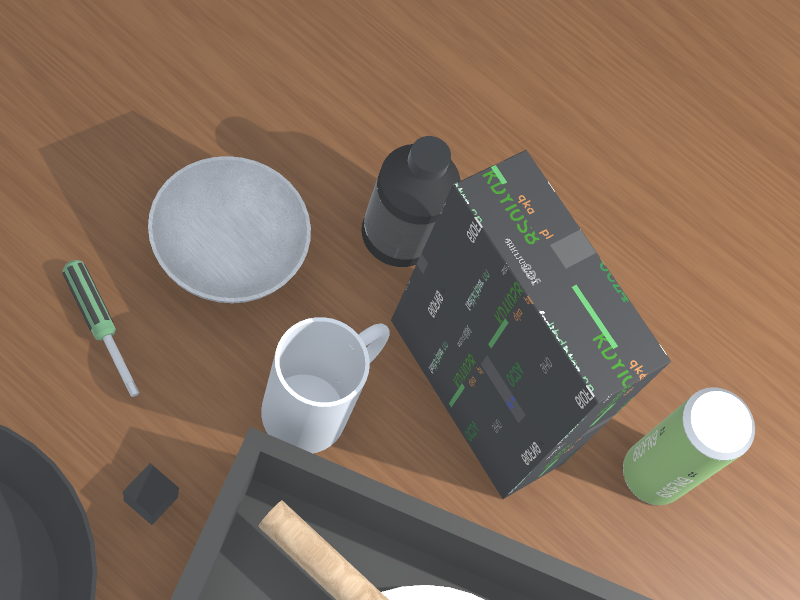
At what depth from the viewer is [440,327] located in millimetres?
954

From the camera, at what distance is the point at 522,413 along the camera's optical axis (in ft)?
2.930

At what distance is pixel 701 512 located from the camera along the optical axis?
40.25 inches

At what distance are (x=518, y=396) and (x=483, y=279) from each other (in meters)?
0.090

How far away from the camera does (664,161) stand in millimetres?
1146

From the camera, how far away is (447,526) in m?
0.904

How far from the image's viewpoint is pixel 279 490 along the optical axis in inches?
38.03

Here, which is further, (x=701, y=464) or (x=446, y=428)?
(x=446, y=428)

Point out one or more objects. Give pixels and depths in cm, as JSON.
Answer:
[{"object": "bowl", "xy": [229, 229], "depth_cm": 104.1}, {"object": "bottle", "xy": [408, 200], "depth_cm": 97.1}]

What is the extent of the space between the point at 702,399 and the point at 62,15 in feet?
2.006

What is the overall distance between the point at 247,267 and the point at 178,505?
0.197m

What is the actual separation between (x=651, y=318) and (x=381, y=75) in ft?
1.019

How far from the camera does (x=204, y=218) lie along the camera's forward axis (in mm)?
1041

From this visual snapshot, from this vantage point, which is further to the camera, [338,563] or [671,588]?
[671,588]

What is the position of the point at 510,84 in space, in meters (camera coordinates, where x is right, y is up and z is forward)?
(0.097, 0.190, 1.149)

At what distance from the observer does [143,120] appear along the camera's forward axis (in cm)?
107.0

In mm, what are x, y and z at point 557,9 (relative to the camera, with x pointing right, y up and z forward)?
(144, 265, 1191)

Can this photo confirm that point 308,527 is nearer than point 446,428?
Yes
